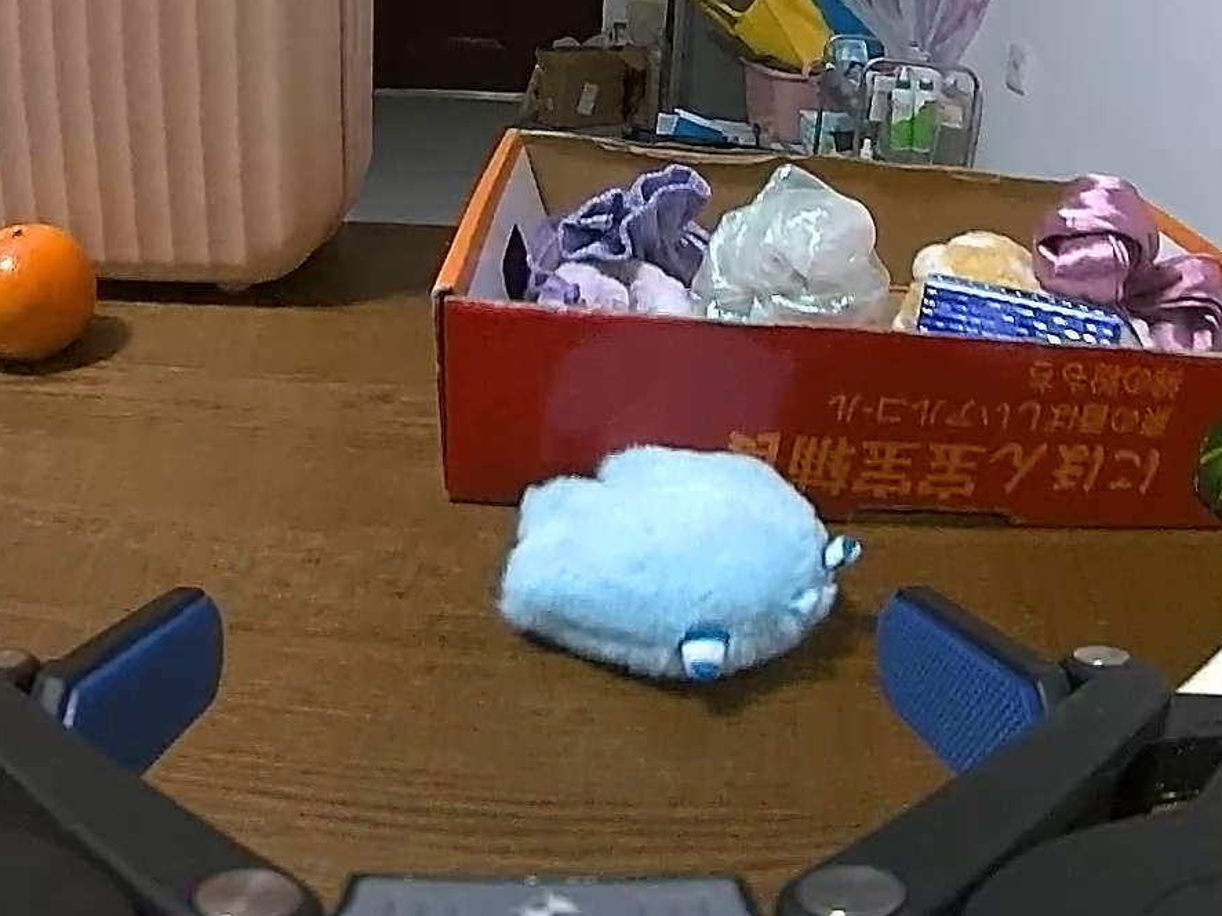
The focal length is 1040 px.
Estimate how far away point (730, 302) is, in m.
0.331
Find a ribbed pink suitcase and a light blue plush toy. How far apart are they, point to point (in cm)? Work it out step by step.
Ribbed pink suitcase: pixel (79, 3), depth: about 40.3 cm
Light blue plush toy: pixel (684, 563), depth: about 24.6 cm
Offset in the image plane: about 31.5 cm
Depth offset = 40.3 - 24.6 = 15.7 cm
Straight-line distance = sqrt(offset in the image plane^2 + depth offset^2) = sqrt(31.5^2 + 15.7^2) = 35.2 cm
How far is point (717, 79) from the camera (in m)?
2.923
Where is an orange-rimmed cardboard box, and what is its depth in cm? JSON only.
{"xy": [876, 420], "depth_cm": 30.3}
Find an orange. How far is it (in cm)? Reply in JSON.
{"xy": [25, 289], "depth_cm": 38.2}
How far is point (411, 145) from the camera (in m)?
3.774
